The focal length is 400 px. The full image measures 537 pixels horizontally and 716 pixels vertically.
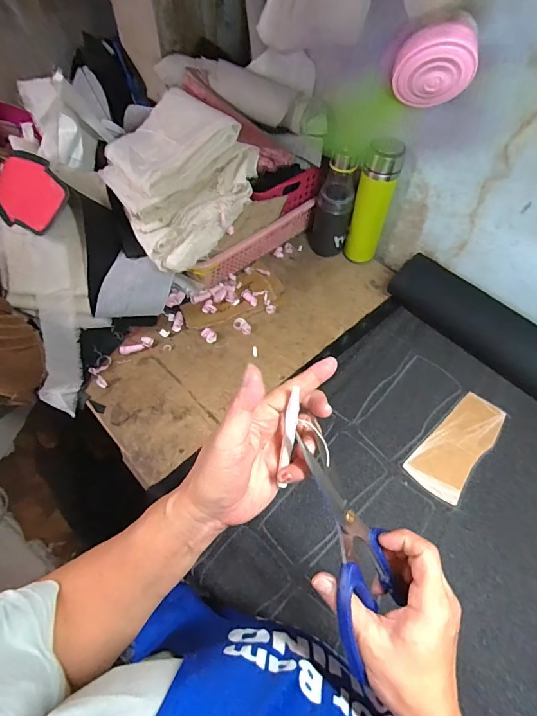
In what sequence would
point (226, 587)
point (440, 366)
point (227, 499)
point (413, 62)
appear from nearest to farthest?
point (227, 499) → point (413, 62) → point (226, 587) → point (440, 366)

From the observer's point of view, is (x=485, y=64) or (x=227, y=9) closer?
(x=485, y=64)

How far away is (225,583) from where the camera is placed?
49.7 centimetres

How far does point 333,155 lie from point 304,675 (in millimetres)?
705

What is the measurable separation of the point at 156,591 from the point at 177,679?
69mm

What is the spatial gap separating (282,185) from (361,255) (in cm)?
21.6

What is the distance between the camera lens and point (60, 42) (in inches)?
35.32

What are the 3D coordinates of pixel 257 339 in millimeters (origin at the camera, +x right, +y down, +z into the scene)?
(-20, -33, 710)

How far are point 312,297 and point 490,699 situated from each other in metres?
0.626

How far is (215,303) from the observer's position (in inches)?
29.21

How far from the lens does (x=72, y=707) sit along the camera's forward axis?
207 millimetres

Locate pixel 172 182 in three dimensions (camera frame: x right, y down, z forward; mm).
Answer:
(-139, -254, 576)

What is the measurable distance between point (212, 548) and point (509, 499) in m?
0.421

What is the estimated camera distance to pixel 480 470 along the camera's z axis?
0.588 metres

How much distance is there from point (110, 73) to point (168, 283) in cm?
46.2

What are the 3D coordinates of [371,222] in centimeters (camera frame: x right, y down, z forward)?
(19.3, -25.4, 74.8)

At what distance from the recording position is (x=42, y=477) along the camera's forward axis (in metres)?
0.996

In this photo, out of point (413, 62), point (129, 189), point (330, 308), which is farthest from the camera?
point (330, 308)

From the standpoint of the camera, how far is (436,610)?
0.262 m

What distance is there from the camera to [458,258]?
710mm

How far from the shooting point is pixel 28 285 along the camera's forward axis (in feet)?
2.017

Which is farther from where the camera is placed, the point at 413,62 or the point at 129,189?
the point at 129,189

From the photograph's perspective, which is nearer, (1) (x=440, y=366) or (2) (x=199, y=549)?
(2) (x=199, y=549)
